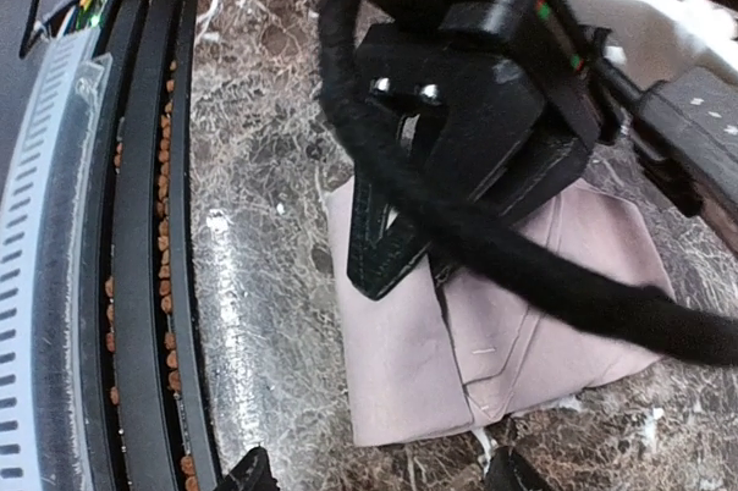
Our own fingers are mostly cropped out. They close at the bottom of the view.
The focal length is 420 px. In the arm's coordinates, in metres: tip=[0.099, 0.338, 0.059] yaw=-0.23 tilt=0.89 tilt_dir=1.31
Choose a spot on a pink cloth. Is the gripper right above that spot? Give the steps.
Pink cloth: pixel (430, 376)
Where the gripper would land: (375, 480)
Error right in the picture ≈ 0.016 m
Error up in the picture ≈ 0.033 m
Picture right, in the arm's axes = (cos(yaw), sin(yaw)) = (cos(-0.23), sin(-0.23)) = (0.974, -0.228)
Picture up, in the arm's axes = (-sin(yaw), cos(yaw)) = (0.228, 0.974)
Move = error right · picture right + error up · picture up = 0.016 · (0.974, -0.228) + 0.033 · (0.228, 0.974) = (0.023, 0.028) m
Goal = tip + move = (0.099, 0.338) + (0.023, 0.028) = (0.122, 0.366) m
Distance to move = √(0.023² + 0.028²) = 0.036 m
Lined up (within 0.02 m)? 0.036 ≥ 0.02, so no
